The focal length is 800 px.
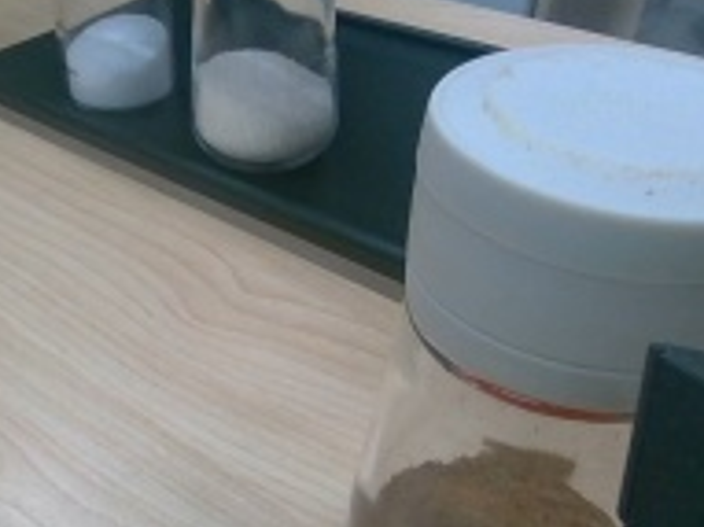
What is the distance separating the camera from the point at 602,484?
0.17m

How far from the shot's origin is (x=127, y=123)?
1.555 feet

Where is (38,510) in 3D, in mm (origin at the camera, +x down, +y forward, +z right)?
(87, 264, -110)

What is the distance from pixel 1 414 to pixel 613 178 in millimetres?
250

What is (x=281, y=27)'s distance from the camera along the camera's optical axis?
0.38m

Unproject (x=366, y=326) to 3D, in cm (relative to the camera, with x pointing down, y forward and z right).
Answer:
(2.8, 36.1, 0.5)

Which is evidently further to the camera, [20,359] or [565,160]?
[20,359]

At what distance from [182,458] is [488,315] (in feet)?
0.57

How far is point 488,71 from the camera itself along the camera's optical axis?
172mm

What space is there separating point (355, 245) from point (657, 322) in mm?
246

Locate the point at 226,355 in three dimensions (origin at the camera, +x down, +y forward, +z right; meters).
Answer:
(0.040, 0.339, -0.054)

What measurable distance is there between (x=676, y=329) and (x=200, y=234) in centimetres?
30.1

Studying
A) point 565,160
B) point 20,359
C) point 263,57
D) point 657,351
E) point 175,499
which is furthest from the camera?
point 263,57

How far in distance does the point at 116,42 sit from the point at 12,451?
25.5 cm

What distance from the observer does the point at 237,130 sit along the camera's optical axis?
40.4cm

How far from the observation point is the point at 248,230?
41.8cm

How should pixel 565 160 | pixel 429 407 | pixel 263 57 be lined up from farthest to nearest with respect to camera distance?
pixel 263 57 → pixel 429 407 → pixel 565 160

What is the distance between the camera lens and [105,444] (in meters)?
0.29

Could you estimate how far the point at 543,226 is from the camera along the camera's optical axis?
0.460 ft

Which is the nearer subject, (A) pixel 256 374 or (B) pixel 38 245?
(A) pixel 256 374

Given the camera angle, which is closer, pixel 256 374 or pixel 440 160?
pixel 440 160

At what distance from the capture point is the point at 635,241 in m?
0.14

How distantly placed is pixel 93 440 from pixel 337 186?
0.19 metres
